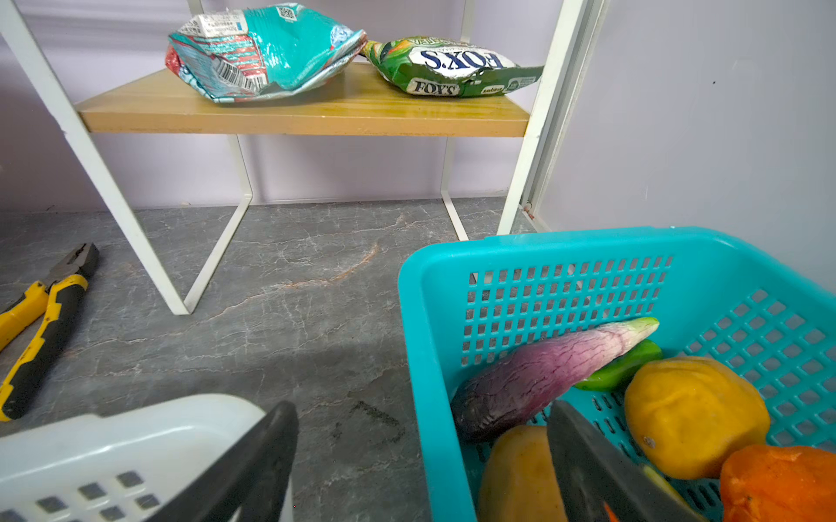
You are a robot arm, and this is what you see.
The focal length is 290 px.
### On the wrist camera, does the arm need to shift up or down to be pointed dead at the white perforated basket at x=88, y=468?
In this camera frame, the fingers aim at the white perforated basket once they move down.

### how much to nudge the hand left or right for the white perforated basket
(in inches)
The lateral shift required before the jaws line up with the white perforated basket is 4.4 inches left.

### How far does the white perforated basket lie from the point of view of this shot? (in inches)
Relative to the camera, the white perforated basket sits at a depth of 3.9 inches.

